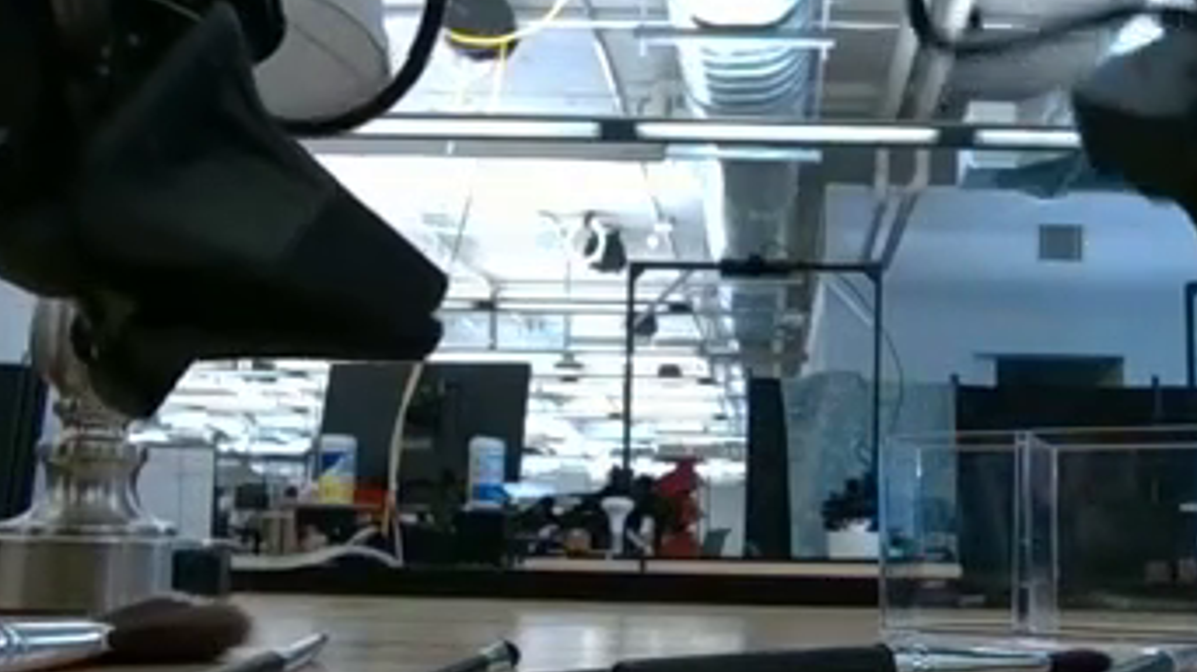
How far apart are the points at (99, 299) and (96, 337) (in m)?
0.028
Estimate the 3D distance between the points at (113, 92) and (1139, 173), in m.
0.268
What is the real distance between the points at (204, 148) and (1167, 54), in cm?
26.8
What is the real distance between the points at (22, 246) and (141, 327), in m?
0.031
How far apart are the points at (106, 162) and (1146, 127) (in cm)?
26.2
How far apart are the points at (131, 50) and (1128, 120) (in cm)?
25.6
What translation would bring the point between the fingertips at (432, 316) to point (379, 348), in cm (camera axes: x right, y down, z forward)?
-1.5, 0.8, 0.4
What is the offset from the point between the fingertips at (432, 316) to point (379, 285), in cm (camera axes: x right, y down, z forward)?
-0.7, -0.5, -2.0
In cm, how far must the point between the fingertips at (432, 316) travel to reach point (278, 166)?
5.0
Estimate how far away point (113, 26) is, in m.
0.242
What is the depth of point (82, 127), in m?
0.237
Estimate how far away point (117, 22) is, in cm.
24.3
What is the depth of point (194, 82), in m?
0.254
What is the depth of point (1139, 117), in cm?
32.5
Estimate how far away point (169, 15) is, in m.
0.250
